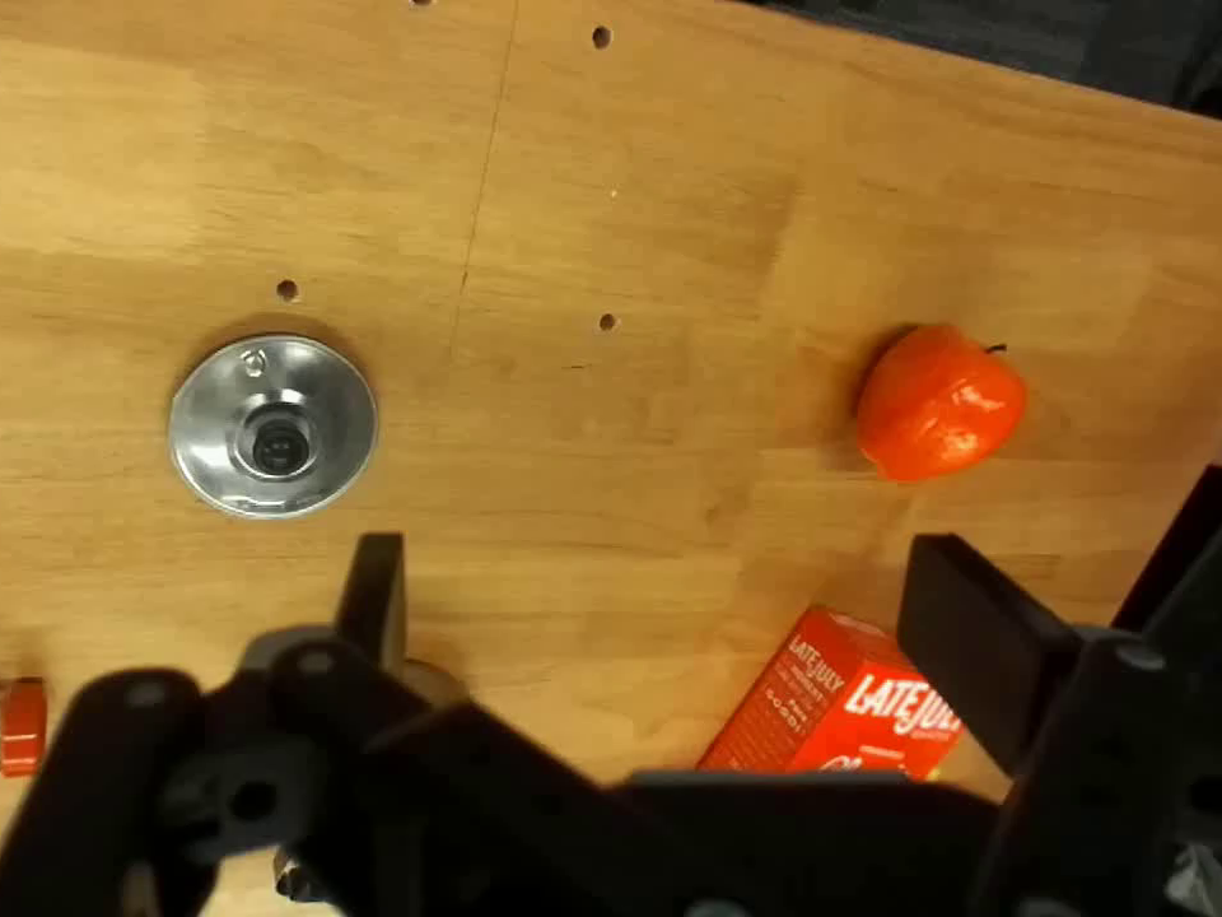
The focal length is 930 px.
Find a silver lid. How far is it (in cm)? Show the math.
Location: (271, 424)
Edges: (169, 426), (376, 426)
Apparent size = 376 - 169 = 207 px
Actual size ≈ 9.3 cm
Depth = focal length × actual size / apparent size = 930 × 9.3 / 207 = 41.8 cm
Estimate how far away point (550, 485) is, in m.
0.51
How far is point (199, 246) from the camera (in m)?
0.39
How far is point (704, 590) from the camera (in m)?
0.59
